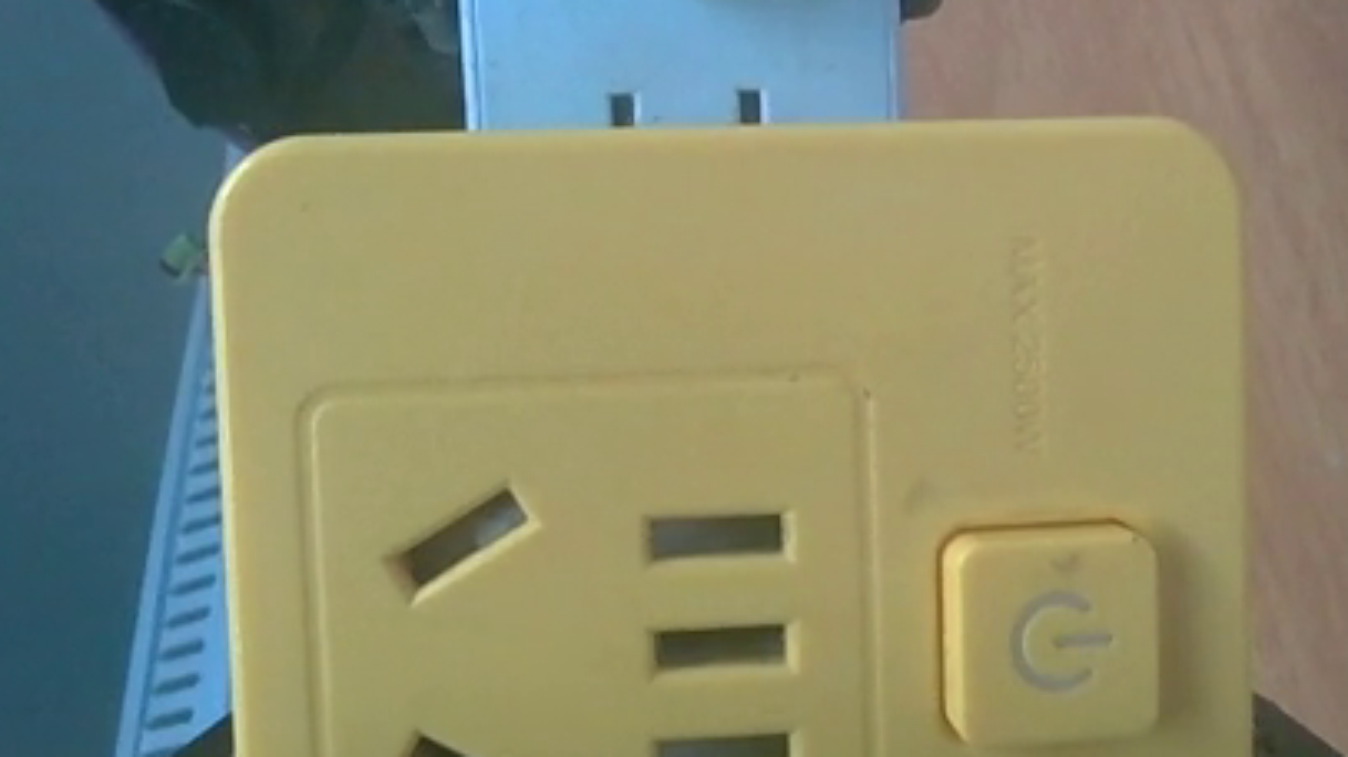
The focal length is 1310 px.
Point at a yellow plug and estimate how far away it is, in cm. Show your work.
Position in the image: (735, 512)
Endpoints: (234, 632), (1243, 612)
Size in the image = √((1243 − 234)² + (632 − 612)²) = 1009 px
True size ≈ 5.8 cm
Distance = focal length × true size ÷ size in the image = 1310 × 5.8 ÷ 1009 = 7.5 cm
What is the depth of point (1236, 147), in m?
0.37
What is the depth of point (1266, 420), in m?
0.33
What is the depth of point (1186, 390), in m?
0.08
